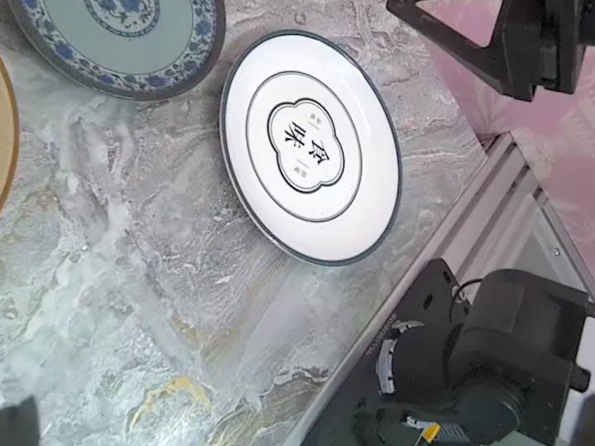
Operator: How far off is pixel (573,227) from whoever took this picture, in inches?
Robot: 26.4 inches
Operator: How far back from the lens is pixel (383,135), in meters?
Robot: 0.498 meters
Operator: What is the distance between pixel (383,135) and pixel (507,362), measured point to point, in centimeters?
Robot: 22.4 centimeters
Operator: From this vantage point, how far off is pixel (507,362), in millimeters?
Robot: 332 millimeters
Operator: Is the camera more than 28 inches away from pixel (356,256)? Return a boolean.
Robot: false
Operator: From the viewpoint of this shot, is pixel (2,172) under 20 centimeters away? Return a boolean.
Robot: false
